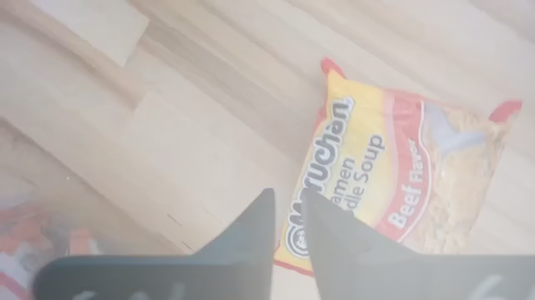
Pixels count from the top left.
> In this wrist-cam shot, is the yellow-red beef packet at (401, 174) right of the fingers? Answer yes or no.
yes
